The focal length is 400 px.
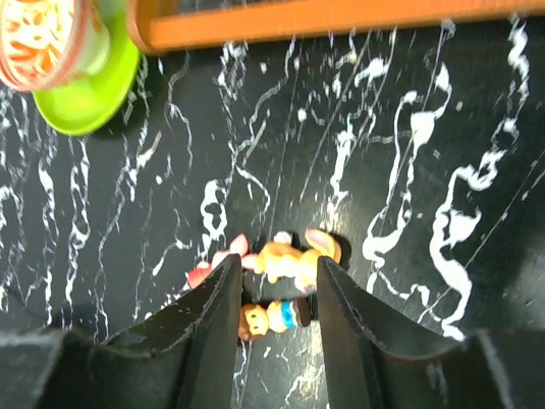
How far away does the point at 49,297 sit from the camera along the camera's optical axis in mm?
402

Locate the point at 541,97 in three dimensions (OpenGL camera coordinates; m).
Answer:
(0.140, 0.056, -0.203)

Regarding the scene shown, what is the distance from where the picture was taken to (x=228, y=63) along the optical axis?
0.304 metres

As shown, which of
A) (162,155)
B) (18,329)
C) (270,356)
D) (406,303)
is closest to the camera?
(406,303)

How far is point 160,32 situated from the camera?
305 mm

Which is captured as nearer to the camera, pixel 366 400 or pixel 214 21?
pixel 366 400

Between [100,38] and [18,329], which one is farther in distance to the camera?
[18,329]

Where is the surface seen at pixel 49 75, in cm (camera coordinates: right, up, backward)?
(-17.4, 10.0, -31.4)

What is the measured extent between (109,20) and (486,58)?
311 millimetres

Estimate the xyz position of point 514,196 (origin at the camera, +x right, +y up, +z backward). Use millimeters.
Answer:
(129, 4, -207)

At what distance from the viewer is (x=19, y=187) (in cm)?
43.5

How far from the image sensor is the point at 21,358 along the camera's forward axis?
0.033 meters

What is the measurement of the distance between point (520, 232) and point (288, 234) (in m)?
0.134

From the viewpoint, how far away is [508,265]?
208mm

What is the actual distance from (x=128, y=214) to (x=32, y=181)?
15.1cm

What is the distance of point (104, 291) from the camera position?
36.2 centimetres

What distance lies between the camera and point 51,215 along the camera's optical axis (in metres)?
0.405

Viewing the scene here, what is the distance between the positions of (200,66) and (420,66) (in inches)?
6.63

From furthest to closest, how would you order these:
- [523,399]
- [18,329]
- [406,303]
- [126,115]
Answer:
[18,329], [126,115], [406,303], [523,399]

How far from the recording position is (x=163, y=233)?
12.97 inches

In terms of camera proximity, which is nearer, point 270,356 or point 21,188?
point 270,356

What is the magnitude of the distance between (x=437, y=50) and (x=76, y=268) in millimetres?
355

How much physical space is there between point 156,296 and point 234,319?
8.85 inches
